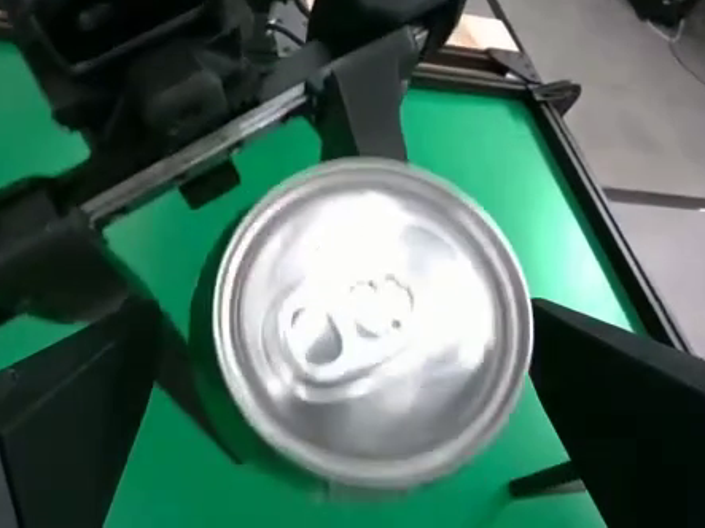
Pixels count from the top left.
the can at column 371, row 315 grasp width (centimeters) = 5.9
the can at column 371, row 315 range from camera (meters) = 0.093
